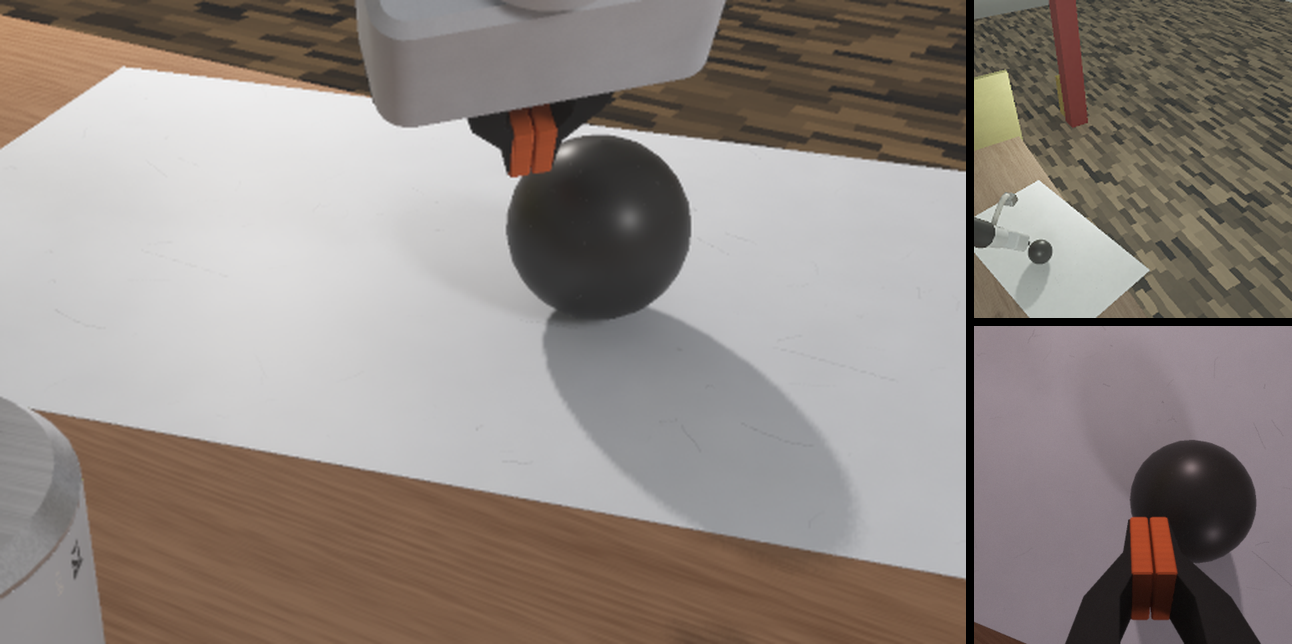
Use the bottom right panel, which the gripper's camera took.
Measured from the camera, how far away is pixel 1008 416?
0.18 metres

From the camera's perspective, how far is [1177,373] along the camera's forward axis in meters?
0.20

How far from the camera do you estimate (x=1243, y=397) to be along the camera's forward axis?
0.676 ft

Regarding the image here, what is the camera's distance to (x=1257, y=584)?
0.21m

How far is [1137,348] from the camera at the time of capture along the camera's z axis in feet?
0.63

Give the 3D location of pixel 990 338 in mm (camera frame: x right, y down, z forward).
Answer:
(-89, -91, 176)

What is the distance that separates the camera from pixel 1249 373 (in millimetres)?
207

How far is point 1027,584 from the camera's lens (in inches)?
7.13

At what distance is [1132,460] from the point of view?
0.19 meters

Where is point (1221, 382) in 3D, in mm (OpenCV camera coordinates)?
(61, -71, 203)

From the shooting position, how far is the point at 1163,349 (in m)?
0.20
